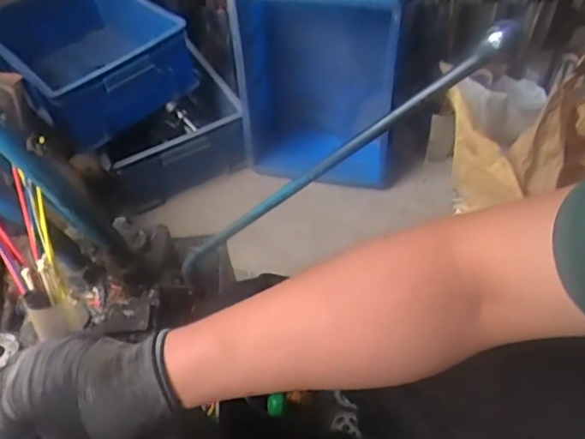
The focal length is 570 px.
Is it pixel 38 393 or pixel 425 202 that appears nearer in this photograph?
pixel 38 393

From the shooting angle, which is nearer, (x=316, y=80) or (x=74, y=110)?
(x=74, y=110)

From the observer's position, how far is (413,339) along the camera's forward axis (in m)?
0.390

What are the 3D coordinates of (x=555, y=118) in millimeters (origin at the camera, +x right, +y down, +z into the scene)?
(402, -154, 871)

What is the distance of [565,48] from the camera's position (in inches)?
53.79

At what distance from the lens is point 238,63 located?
3.575 feet

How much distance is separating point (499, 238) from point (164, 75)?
33.01 inches

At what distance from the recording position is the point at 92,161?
43.23 inches

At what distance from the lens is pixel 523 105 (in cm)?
129.2

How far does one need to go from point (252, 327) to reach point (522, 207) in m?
0.203

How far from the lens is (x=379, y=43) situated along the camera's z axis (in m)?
1.147

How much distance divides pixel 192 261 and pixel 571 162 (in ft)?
2.614

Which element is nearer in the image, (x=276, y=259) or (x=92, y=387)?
(x=92, y=387)

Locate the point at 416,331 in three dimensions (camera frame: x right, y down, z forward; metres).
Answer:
(0.085, 0.076, 0.388)

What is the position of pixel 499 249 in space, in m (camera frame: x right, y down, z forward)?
(0.137, 0.020, 0.377)

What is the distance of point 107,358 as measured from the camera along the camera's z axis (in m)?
0.416

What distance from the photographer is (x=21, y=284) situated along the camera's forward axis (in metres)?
0.541

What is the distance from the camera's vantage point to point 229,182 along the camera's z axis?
4.052 ft

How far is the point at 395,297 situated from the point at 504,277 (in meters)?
0.073

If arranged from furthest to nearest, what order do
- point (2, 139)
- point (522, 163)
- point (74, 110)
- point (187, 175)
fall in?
point (187, 175), point (74, 110), point (522, 163), point (2, 139)

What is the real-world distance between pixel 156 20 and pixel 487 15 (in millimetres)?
735

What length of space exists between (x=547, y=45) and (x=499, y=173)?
587mm

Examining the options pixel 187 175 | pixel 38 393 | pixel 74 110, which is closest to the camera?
pixel 38 393
